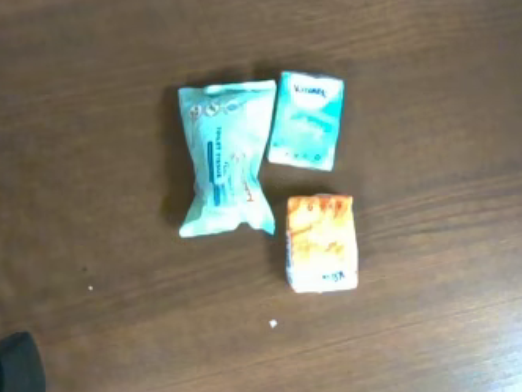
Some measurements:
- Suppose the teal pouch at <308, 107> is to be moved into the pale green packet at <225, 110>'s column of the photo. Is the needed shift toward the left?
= yes
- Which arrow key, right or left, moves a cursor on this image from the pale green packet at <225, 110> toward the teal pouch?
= right
